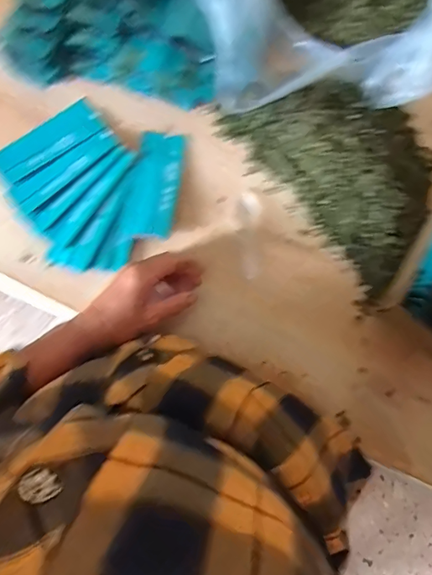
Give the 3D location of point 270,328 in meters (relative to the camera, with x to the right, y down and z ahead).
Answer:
(0.065, 0.043, 0.489)

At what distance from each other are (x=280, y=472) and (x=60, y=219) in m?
0.355

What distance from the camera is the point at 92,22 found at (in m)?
0.501

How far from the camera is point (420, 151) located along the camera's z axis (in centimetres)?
48.7

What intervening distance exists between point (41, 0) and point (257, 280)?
409 mm

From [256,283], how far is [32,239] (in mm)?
262

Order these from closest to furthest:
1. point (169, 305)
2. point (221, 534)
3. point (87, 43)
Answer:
point (221, 534) < point (169, 305) < point (87, 43)

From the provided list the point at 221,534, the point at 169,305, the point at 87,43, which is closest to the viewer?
the point at 221,534

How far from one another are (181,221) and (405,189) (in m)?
0.256

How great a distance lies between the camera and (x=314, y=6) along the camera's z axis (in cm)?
47.7

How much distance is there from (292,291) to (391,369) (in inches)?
6.03

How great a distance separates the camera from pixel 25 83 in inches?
20.96

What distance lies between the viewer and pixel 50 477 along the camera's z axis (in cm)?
21.2

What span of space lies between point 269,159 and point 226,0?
172 millimetres

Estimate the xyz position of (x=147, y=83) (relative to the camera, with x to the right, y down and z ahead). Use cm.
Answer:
(-8.0, -25.2, 51.6)

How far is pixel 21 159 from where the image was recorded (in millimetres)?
526

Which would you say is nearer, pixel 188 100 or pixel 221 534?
pixel 221 534

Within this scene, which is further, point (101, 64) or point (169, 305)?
point (101, 64)

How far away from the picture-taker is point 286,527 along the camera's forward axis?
0.225m

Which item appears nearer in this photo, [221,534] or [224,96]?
[221,534]

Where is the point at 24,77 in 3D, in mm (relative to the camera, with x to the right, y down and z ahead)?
(-226, -257, 530)

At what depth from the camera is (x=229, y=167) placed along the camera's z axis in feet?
1.680

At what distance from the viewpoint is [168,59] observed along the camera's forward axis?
49.5 centimetres
